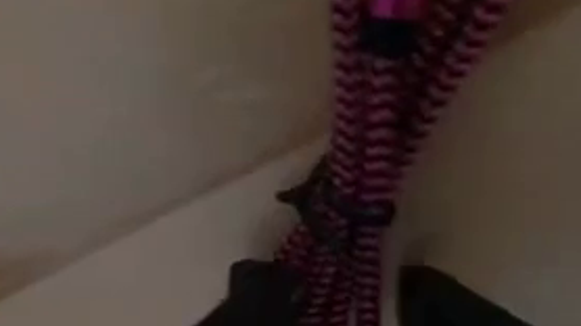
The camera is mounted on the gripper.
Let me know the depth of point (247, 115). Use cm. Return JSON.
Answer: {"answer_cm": 10.6}
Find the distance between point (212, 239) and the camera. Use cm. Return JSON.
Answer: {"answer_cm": 11.9}
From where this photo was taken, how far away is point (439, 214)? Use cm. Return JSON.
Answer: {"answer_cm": 10.2}
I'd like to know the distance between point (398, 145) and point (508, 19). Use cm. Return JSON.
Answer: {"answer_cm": 2.1}
